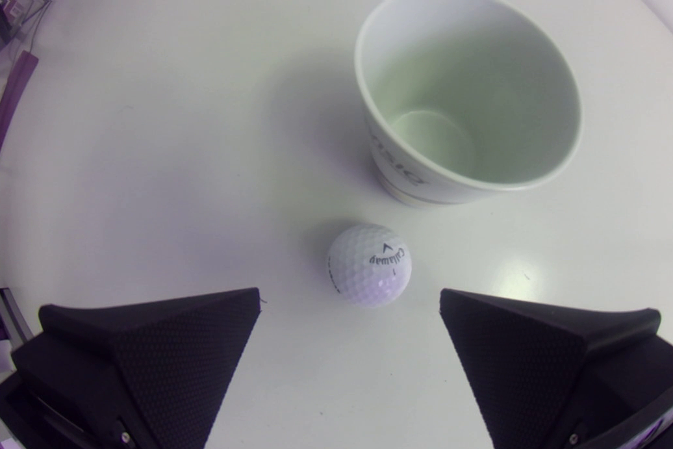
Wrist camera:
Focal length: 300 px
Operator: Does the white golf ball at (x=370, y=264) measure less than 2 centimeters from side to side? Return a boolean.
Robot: False
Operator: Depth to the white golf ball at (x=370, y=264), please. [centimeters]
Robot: 13.1 centimeters.
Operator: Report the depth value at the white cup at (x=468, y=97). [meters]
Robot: 0.142 meters.
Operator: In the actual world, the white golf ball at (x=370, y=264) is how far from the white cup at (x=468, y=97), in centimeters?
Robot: 10.2 centimeters.
